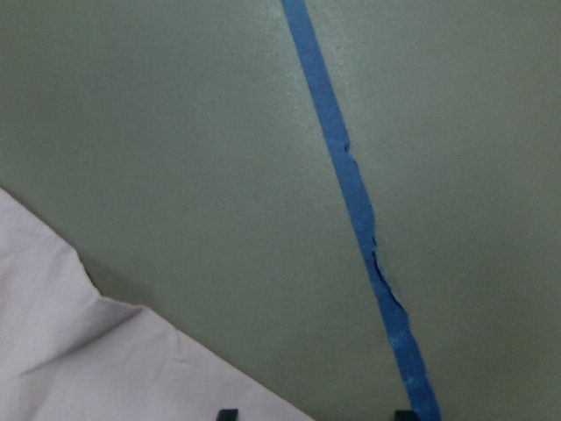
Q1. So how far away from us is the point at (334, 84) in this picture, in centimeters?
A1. 18.1 centimeters

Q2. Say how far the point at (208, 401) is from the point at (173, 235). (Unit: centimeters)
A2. 7.0 centimeters

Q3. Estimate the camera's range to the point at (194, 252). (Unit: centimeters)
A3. 17.5 centimeters

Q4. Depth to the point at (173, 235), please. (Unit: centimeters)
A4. 17.7 centimeters

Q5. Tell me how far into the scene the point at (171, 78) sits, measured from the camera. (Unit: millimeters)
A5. 189 millimeters

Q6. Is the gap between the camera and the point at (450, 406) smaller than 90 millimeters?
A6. no

